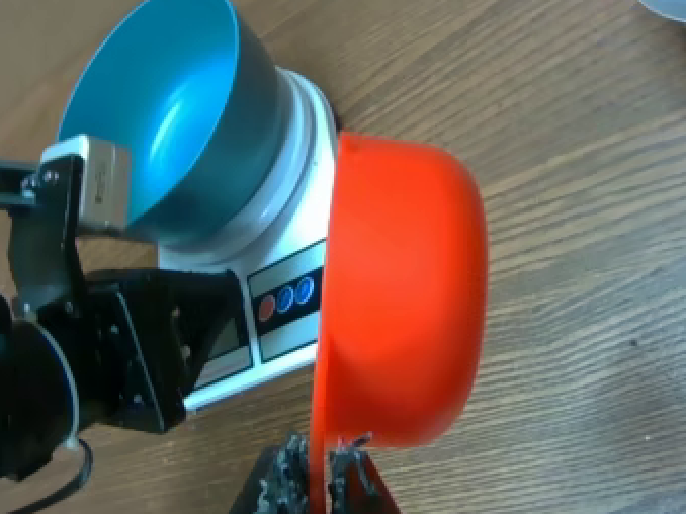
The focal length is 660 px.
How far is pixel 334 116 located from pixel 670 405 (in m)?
0.268

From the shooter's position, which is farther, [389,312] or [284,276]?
[284,276]

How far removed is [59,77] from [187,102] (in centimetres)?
32.9

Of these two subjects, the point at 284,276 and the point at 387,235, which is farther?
the point at 284,276

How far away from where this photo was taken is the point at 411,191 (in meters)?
0.109

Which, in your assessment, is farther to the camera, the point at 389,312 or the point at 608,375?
the point at 608,375

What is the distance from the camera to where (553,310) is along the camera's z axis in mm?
312

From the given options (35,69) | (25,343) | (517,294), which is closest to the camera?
(25,343)

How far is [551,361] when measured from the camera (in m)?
0.305

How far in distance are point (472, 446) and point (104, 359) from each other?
173 mm

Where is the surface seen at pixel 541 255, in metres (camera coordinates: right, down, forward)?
(0.097, -0.001, 0.325)

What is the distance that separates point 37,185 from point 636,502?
0.934 feet

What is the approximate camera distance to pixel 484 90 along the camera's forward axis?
1.236 feet

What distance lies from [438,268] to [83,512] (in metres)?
0.439

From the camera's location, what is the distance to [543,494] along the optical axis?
0.288 meters

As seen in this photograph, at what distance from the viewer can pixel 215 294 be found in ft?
1.145

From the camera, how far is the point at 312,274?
379mm

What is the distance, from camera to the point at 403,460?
0.332 m

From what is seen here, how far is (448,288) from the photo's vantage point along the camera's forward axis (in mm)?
103

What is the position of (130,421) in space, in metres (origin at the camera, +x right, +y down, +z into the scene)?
(-0.094, 0.072, 0.289)

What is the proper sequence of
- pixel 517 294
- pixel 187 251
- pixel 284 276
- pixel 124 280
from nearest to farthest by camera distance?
pixel 124 280
pixel 517 294
pixel 284 276
pixel 187 251

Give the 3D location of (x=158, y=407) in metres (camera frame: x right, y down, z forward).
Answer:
(-0.078, 0.064, 0.279)

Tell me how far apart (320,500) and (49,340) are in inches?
8.76
